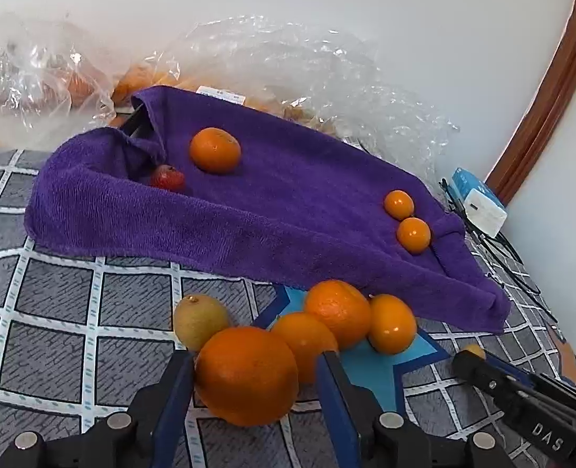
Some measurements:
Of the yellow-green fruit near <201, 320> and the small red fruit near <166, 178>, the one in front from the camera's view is the yellow-green fruit.
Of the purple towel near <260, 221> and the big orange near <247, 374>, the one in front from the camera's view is the big orange.
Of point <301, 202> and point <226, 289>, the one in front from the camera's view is point <226, 289>.
